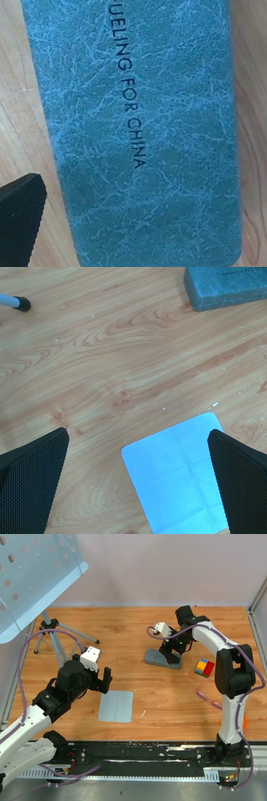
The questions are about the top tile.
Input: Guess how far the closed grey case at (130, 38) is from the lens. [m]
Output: approx. 0.142 m
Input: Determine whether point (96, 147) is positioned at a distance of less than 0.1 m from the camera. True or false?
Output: false
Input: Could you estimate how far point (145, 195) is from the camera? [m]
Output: approx. 0.162 m
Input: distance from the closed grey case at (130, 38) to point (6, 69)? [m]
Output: approx. 0.068 m
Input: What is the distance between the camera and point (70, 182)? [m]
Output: approx. 0.164 m
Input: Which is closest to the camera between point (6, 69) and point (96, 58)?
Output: point (96, 58)
